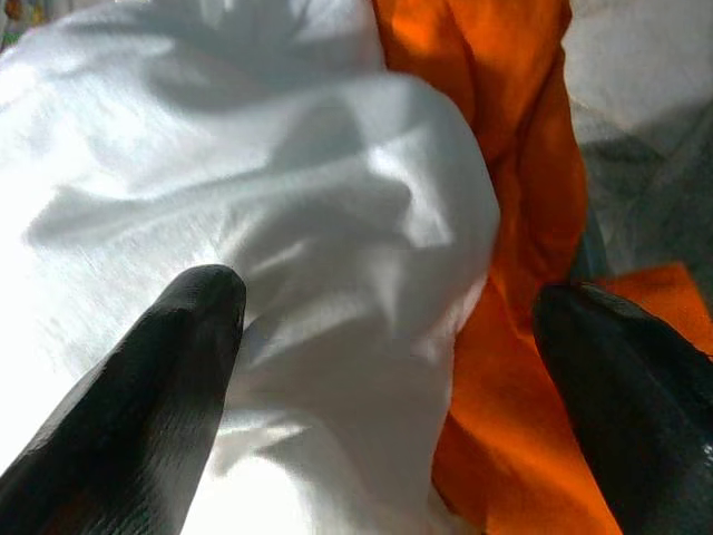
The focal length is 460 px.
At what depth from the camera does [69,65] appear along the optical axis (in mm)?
126

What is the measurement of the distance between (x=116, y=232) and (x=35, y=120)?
0.044 m

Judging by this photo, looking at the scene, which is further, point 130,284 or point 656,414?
point 130,284

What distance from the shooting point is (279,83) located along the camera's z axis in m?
0.135

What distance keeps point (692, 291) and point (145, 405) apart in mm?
114

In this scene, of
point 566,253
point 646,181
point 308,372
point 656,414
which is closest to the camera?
point 656,414

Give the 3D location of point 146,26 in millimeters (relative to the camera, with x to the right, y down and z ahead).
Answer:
(-63, -72, 135)

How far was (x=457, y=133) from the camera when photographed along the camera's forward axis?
0.137 meters

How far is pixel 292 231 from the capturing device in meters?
0.121

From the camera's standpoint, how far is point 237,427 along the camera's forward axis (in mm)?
93

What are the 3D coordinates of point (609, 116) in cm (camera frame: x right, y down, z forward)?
(40.5, -23.6, 71.2)

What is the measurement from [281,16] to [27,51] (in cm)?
8.8

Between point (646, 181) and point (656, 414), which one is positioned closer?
point (656, 414)

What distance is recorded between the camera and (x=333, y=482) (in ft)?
0.291

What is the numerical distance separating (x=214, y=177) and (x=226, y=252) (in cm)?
2.1

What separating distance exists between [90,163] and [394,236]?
0.084 m

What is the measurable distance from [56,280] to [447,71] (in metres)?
0.142

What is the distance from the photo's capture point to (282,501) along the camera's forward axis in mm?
86

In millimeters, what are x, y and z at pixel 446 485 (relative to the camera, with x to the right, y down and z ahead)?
(25, 62, 126)

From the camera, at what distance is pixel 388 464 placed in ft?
0.337

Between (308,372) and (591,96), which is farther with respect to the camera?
(591,96)

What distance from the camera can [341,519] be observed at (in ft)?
0.281

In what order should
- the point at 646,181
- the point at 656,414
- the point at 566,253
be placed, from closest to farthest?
the point at 656,414
the point at 566,253
the point at 646,181
